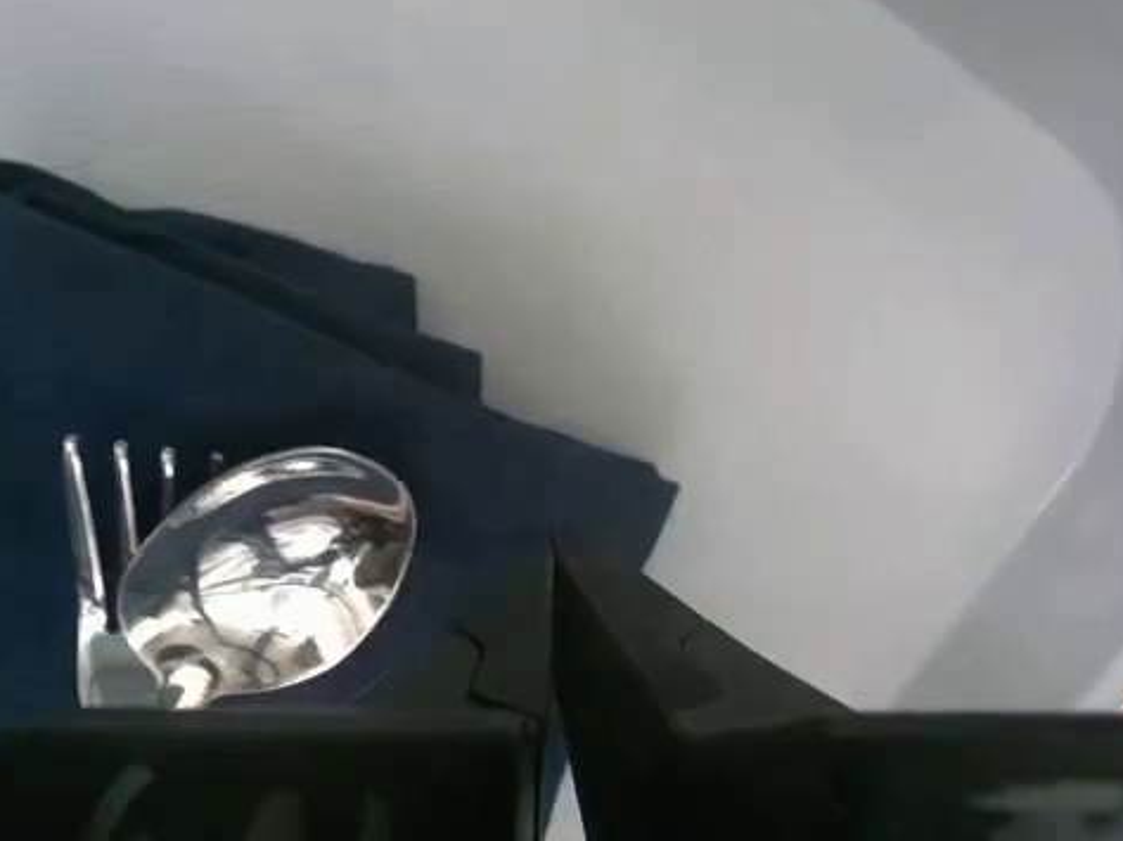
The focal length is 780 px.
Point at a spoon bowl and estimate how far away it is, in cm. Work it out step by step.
Pixel: (273, 557)
Edges: (147, 665), (400, 481)
Size in the image = √((400 − 147)² + (665 − 481)²) = 313 px
Actual size ≈ 4.8 cm
Depth = focal length × actual size / size in the image = 780 × 4.8 / 313 = 12.0 cm
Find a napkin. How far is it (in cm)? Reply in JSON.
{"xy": [67, 344], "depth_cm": 11.6}
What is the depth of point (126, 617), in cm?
11.7
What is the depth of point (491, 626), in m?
0.07
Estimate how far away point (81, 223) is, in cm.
11.4
